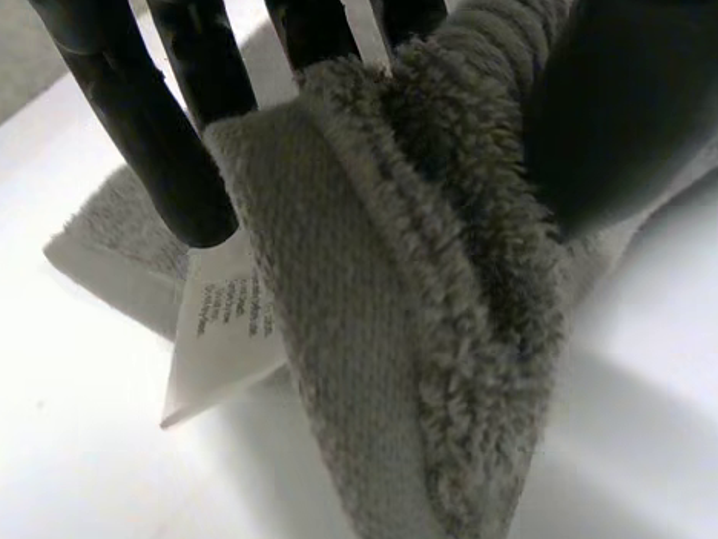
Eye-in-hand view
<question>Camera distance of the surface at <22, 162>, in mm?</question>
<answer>That's 462 millimetres.</answer>
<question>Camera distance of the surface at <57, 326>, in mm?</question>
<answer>That's 275 millimetres.</answer>
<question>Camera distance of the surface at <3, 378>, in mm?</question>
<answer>That's 270 millimetres.</answer>
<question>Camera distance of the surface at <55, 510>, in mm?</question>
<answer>That's 211 millimetres.</answer>
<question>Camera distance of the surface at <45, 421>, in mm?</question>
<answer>That's 240 millimetres.</answer>
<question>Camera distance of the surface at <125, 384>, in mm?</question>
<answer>That's 233 millimetres.</answer>
